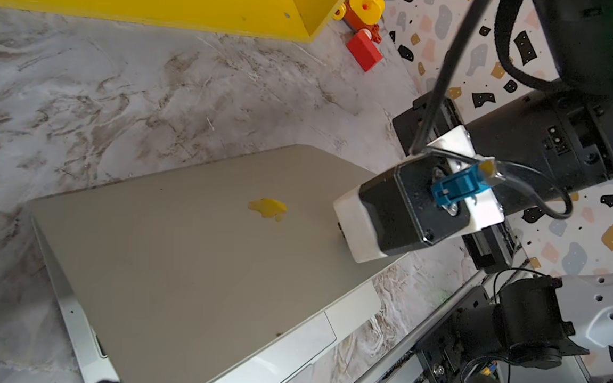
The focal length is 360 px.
Operator: Say the depth of the point at (193, 145). I need it in inches.
Robot: Approximately 14.7 inches.
Operator: How far into the scene is the point at (247, 14), counting from the camera (inches)?
Robot: Approximately 19.2 inches.
Operator: Along the viewing direction, how far away is the point at (498, 380) (inches)?
Robot: Approximately 20.7 inches.
Operator: Depth ordering question: the point at (375, 44) in front of the point at (222, 238) relative to the camera? Write 1 for yes and 0 for no.
Robot: 0
Operator: Can you tell how far the point at (161, 129) is from the camera (inches)?
Robot: Approximately 14.1 inches.
Operator: Please tell me the depth of the point at (38, 342) as seen from the camera. I need it in inches.
Robot: Approximately 9.5 inches.
Operator: distance the point at (498, 380) and the point at (375, 44)
I need it in inches.
Robot: Approximately 22.0 inches.
